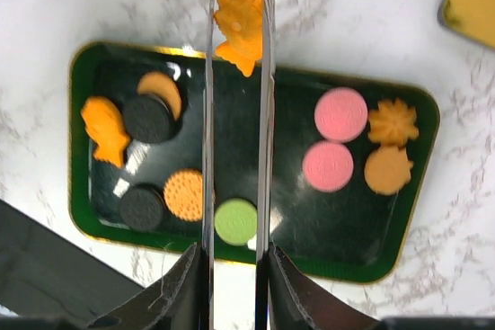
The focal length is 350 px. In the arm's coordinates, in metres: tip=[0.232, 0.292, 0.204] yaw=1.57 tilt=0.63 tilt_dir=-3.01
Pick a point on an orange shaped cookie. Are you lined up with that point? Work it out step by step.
Orange shaped cookie: at (100, 113)
Where the gripper would land if lowered vertically: (255, 179)
Offset right in the image ≈ -0.136 m
Offset up in the image ≈ 0.062 m
Image right, in the arm's axes = (cos(yaw), sin(yaw)) = (cos(1.57), sin(1.57)) = (0.001, 1.000)
Image up, in the arm's axes = (-sin(yaw), cos(yaw)) = (-1.000, 0.001)
Move = offset right × image right + offset up × image up = -0.136 × (0.001, 1.000) + 0.062 × (-1.000, 0.001) = (-0.062, -0.136) m
New position = tip + move = (0.232, 0.292) + (-0.062, -0.136) = (0.170, 0.156) m
Distance to move = √((-0.062)² + (-0.136)²) = 0.149 m
Lined up (within 0.02 m)? 0.149 ≥ 0.02, so no
